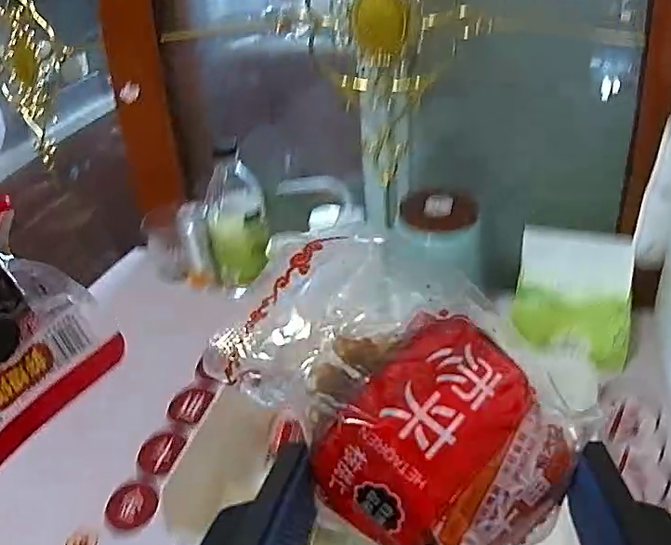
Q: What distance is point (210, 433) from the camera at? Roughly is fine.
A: 45cm
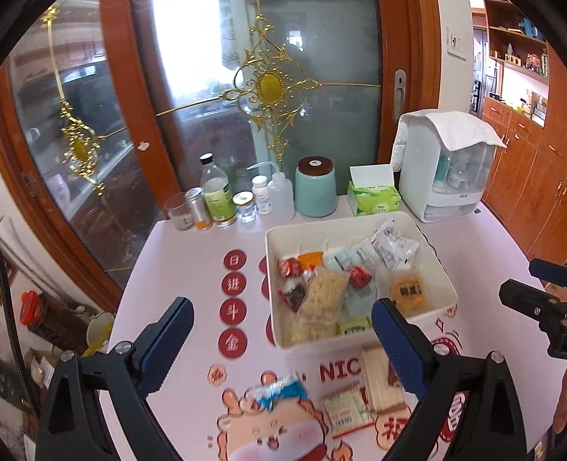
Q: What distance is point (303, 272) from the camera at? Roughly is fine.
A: 44cm
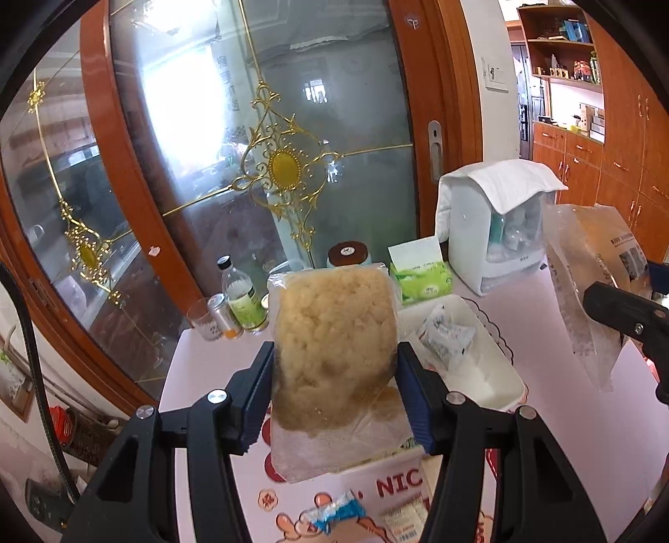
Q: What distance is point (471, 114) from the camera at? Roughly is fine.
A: 44cm
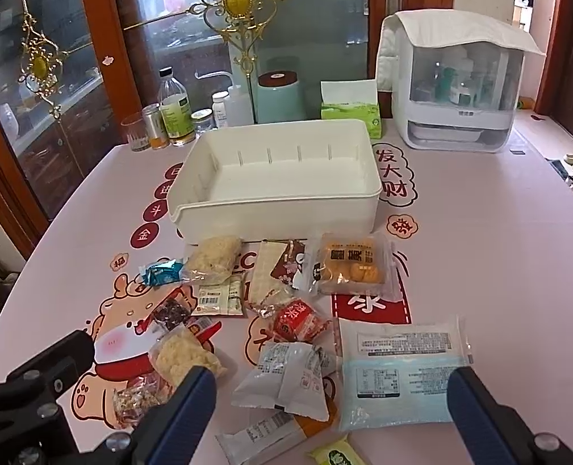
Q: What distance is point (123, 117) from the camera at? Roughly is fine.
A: 85cm
